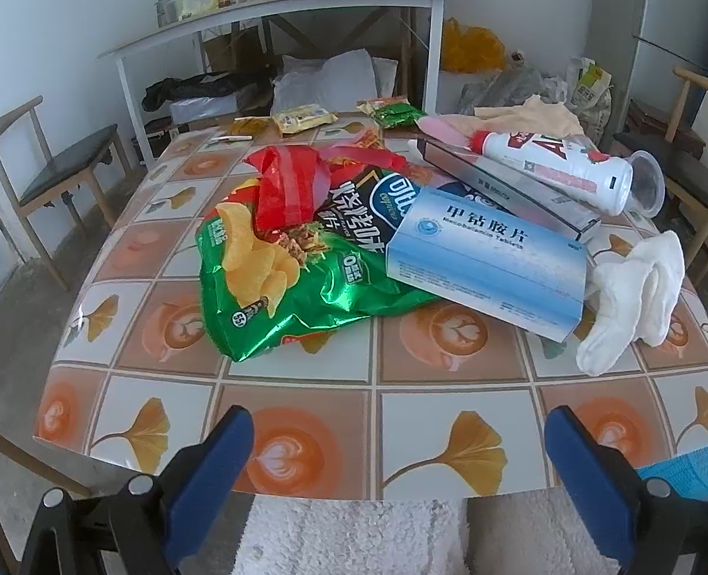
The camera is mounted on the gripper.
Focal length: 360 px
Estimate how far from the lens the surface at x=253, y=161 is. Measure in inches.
11.5 in
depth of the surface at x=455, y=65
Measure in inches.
58.1 in
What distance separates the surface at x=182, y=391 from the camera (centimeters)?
21.3 cm
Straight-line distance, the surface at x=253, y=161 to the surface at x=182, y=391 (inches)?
7.7 in
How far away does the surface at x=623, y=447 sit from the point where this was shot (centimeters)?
15.9 cm
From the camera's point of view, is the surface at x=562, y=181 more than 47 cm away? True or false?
false
